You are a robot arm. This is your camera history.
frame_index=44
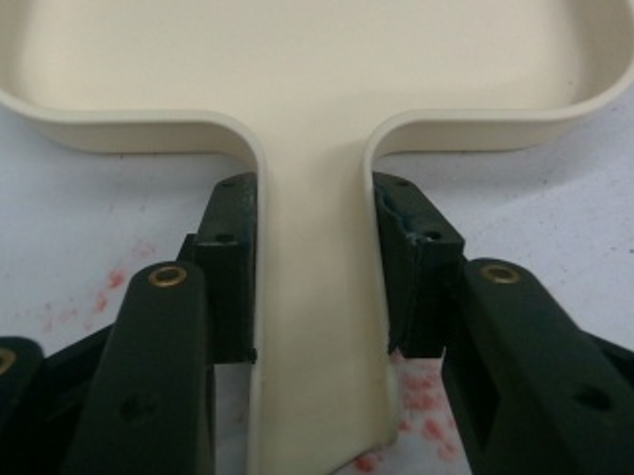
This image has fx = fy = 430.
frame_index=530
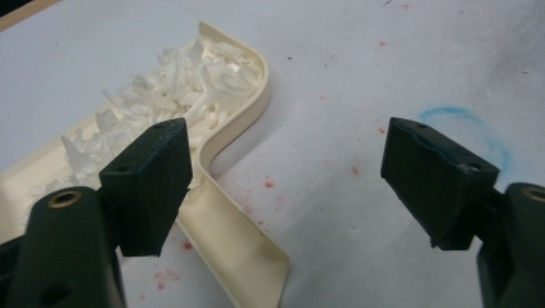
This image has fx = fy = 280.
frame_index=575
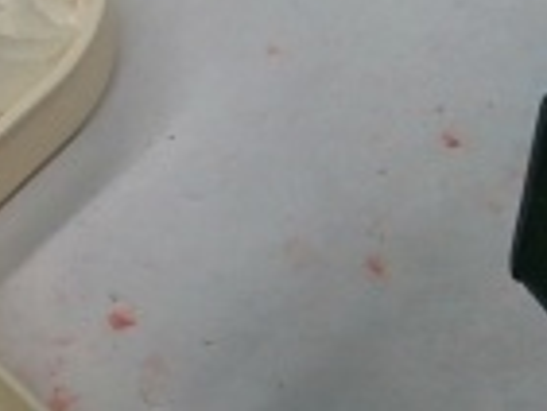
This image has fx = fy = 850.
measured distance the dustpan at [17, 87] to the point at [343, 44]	6.6 cm
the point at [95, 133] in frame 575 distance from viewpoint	17.0 cm
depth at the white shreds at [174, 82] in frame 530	16.4 cm
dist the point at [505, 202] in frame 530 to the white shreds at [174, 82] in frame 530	15.9 cm
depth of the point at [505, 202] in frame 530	6.7 cm
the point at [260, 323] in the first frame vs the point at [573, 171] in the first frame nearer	the point at [260, 323] in the first frame
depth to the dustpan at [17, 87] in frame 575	15.8 cm
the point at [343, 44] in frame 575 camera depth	17.5 cm
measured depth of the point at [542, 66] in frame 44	12.2 cm
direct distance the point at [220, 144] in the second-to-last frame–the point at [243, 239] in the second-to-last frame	5.4 cm
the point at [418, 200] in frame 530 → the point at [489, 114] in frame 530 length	9.9 cm
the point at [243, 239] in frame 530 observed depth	13.6 cm
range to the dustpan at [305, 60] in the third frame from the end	12.2 cm
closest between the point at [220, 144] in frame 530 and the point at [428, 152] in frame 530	the point at [428, 152] in frame 530
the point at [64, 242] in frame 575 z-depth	15.8 cm
